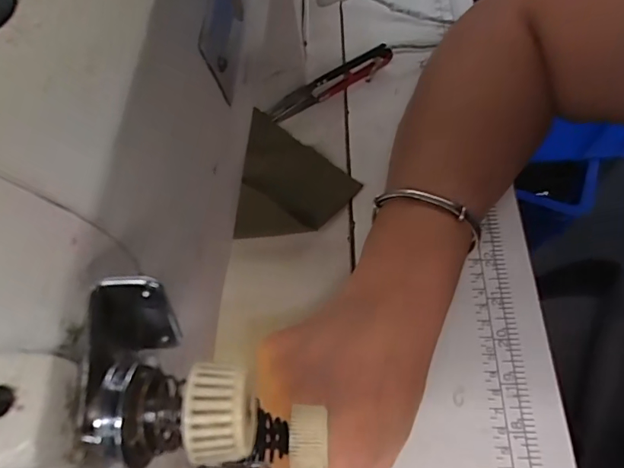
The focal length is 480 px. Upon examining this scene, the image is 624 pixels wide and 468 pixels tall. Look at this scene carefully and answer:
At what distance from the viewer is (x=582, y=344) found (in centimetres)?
41.2

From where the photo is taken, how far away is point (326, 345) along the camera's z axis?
0.744ft

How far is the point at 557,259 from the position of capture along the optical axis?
1.107 m

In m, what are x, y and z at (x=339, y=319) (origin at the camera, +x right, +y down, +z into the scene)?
(0.014, 0.042, 0.237)

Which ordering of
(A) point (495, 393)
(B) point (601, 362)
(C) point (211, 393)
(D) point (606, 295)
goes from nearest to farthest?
1. (C) point (211, 393)
2. (A) point (495, 393)
3. (B) point (601, 362)
4. (D) point (606, 295)

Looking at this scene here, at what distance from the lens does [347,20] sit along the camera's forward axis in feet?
1.428

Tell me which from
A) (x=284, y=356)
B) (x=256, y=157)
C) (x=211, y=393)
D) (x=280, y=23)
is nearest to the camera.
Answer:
(x=211, y=393)

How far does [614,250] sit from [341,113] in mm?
948

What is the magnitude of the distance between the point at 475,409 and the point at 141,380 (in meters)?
0.236

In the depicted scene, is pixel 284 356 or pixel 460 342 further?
pixel 460 342

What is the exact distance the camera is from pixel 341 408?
209 mm

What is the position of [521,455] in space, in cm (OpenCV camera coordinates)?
(11.3, 11.9, 25.6)

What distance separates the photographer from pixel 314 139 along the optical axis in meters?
0.352

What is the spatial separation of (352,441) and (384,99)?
253 mm

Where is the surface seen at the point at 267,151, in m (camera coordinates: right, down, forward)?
(-0.033, -0.060, 0.351)

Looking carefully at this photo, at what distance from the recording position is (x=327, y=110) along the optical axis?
0.368 metres

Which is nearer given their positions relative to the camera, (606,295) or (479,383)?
(479,383)

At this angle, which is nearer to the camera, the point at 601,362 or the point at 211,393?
the point at 211,393

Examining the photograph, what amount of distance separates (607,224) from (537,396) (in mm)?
923

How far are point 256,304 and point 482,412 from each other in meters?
0.146

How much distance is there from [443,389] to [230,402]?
23.0cm

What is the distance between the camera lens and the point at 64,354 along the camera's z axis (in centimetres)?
7.5

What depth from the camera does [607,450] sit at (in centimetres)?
38.7
